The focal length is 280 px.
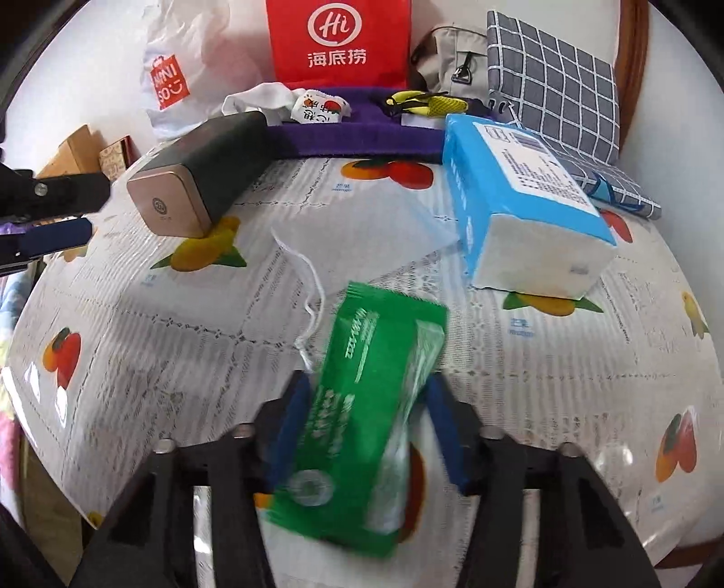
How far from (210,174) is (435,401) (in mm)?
205

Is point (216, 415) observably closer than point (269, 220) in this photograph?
Yes

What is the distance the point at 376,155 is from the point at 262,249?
0.494ft

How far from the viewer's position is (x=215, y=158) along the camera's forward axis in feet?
0.54

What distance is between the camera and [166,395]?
0.11 m

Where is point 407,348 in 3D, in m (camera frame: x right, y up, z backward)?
(0.018, -0.019, -0.126)

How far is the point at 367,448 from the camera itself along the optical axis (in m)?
0.10

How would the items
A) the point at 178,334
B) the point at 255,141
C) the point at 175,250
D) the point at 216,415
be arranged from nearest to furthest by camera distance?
1. the point at 216,415
2. the point at 178,334
3. the point at 175,250
4. the point at 255,141

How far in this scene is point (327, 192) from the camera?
8.37 inches

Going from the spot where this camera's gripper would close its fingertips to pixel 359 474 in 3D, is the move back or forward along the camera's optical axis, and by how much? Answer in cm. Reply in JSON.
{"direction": "back", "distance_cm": 3.2}

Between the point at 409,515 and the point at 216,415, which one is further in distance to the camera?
the point at 216,415

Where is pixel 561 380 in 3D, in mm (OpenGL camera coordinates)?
(104, -39, -120)

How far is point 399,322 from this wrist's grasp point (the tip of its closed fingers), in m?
0.03

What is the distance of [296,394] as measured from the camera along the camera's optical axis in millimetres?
97

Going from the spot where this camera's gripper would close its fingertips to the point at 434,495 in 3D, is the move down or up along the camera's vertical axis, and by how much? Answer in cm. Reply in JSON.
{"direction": "down", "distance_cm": 4.2}

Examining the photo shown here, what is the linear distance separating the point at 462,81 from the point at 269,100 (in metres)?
0.29

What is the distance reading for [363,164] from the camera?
23.8 cm

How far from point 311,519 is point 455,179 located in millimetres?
222

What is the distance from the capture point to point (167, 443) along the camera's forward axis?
61mm

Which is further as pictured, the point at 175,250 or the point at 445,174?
the point at 445,174

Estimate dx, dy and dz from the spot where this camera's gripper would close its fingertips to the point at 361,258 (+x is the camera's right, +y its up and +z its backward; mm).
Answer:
(-5, 66, -37)

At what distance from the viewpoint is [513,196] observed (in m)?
0.12

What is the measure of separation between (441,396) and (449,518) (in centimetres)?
5.6

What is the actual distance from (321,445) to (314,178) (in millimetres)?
212

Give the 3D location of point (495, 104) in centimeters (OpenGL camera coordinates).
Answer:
(17.1, 27.4, -27.2)

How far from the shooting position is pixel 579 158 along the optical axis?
277 millimetres

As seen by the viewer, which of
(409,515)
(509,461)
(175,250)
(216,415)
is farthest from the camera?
(175,250)
